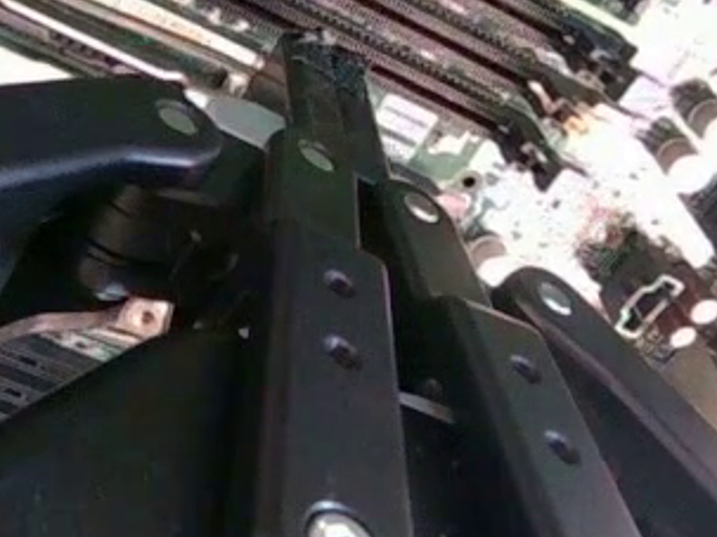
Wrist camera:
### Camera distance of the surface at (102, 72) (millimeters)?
Approximately 161 millimeters.

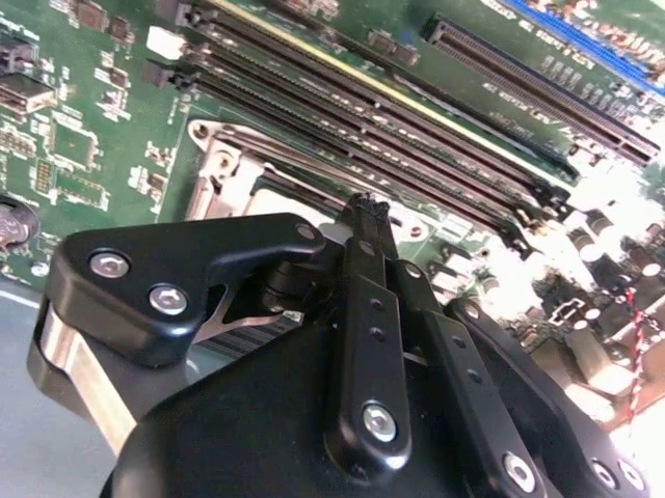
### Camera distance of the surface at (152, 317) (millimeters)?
Approximately 68 millimeters.

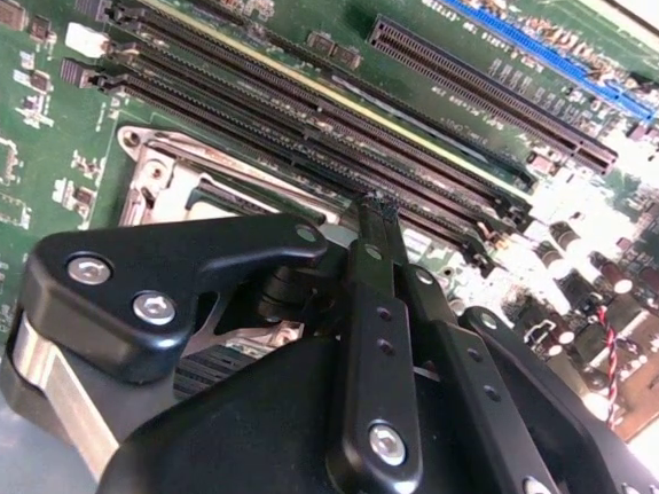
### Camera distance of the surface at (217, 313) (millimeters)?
Approximately 101 millimeters.

